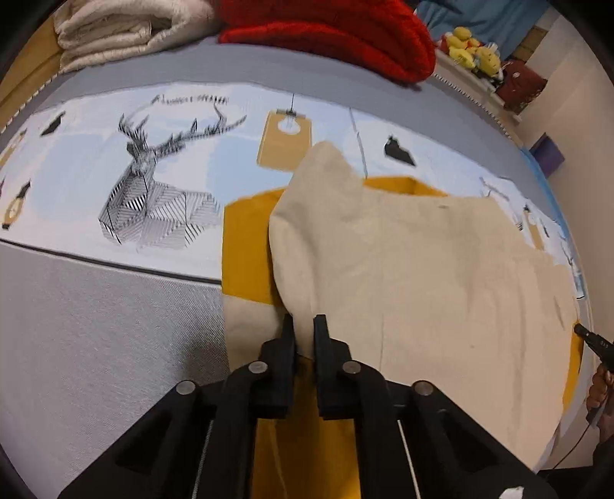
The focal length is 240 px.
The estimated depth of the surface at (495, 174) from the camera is 42.4 centimeters.
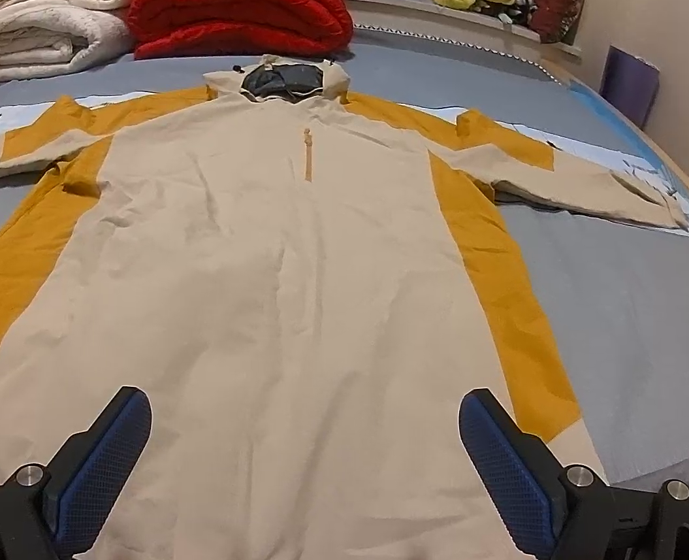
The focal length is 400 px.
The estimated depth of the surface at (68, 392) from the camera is 24.4 centimeters.
